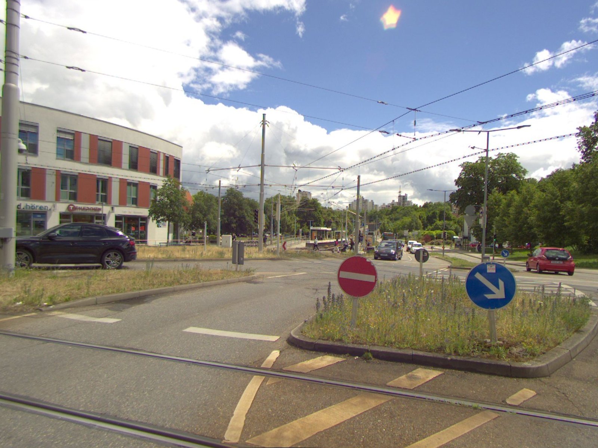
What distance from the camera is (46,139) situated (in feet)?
112

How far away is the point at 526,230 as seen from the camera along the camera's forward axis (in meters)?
46.4

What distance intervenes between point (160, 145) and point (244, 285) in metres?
40.4

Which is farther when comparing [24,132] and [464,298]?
[24,132]

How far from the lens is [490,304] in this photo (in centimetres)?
479

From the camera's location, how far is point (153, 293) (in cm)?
851

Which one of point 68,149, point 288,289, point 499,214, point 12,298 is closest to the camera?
point 12,298

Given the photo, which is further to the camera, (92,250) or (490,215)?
(490,215)

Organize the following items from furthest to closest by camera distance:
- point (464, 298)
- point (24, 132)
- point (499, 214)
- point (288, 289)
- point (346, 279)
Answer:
1. point (499, 214)
2. point (24, 132)
3. point (288, 289)
4. point (346, 279)
5. point (464, 298)

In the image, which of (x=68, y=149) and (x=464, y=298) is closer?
(x=464, y=298)

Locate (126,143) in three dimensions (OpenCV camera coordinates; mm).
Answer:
(-19650, -8763, 40952)

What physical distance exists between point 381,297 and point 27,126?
38.1m

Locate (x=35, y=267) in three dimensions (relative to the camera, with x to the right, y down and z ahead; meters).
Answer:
(-8.83, 1.41, 11.94)

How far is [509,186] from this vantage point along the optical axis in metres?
70.2

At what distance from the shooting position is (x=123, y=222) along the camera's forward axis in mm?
41058

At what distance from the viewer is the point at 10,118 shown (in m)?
8.88

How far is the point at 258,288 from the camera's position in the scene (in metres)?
10.6

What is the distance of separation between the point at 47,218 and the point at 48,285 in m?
31.1

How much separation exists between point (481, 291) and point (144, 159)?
44823 millimetres

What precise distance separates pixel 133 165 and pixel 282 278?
35.5 m

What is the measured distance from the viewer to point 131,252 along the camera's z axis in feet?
45.8

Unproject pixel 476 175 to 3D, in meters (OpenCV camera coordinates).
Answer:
(34.59, -9.07, 73.62)

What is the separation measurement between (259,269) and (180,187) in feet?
99.3
